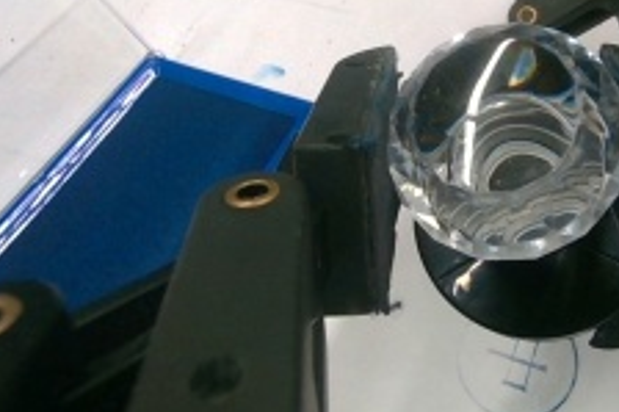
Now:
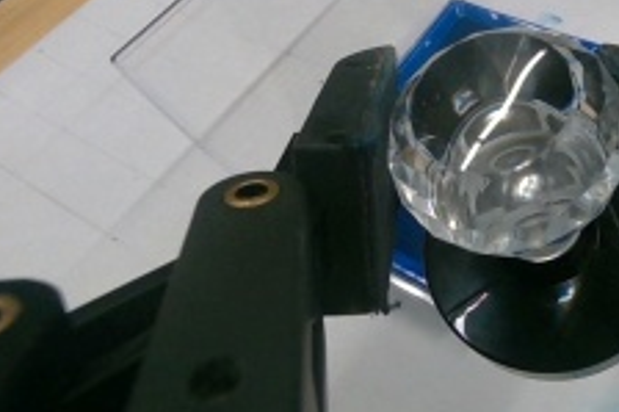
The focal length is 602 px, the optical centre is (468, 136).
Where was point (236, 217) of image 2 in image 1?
on the gripper
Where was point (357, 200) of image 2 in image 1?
on the gripper
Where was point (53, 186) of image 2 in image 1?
out of view
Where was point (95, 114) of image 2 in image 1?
out of view
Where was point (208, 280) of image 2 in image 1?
on the gripper
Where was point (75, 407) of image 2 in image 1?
on the gripper
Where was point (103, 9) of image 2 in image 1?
out of view
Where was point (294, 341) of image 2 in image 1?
on the gripper
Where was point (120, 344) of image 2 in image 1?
on the gripper
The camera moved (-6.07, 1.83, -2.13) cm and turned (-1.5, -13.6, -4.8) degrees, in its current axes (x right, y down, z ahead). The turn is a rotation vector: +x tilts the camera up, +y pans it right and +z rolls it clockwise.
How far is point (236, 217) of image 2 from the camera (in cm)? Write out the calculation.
Same point in image 1: it moves with the camera, so can't triangulate
Depth by eye ≈ 7.3 cm
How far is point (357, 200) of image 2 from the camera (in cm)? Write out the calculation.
Same point in image 1: it moves with the camera, so can't triangulate
Depth by eye ≈ 8.2 cm
